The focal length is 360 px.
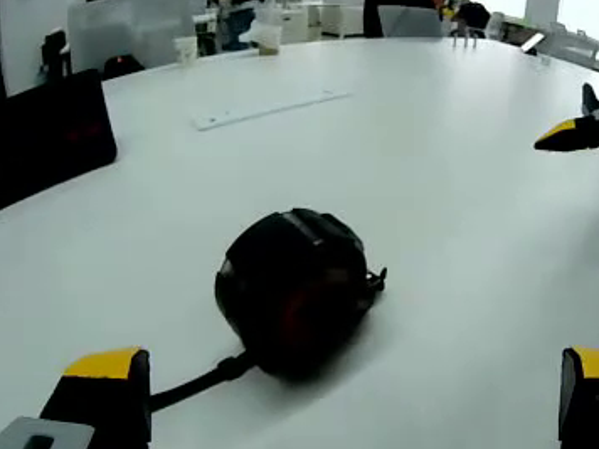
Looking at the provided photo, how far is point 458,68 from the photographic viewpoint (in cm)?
89.4

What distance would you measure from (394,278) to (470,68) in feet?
3.007

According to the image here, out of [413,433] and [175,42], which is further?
[175,42]

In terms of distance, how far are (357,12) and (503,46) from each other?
3.958 metres

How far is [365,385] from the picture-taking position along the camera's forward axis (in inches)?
7.80

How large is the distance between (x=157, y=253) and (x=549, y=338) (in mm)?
326

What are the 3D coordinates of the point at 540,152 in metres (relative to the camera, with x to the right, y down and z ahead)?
(0.359, -0.104, 0.436)

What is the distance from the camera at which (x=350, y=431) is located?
0.575 feet

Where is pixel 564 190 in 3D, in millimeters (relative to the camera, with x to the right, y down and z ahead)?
(324, -35, 349)

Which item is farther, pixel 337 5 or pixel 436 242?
pixel 337 5

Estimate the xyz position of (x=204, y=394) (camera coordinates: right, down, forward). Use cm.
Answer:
(-6.1, 10.3, 19.5)

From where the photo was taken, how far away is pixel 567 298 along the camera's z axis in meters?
0.223

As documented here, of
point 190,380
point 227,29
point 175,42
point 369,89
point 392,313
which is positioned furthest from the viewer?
point 227,29

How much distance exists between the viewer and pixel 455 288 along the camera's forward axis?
25.1 centimetres

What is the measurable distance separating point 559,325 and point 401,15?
1.590 meters

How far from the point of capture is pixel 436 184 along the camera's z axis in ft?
1.223

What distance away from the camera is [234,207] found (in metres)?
0.352

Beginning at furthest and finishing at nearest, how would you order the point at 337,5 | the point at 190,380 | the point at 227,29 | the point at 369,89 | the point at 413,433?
1. the point at 337,5
2. the point at 227,29
3. the point at 369,89
4. the point at 190,380
5. the point at 413,433

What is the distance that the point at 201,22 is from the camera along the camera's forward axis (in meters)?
2.907

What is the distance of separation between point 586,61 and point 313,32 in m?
4.550

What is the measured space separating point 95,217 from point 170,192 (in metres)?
0.095

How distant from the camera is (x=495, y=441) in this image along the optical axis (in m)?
0.154

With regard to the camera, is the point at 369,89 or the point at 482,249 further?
the point at 369,89
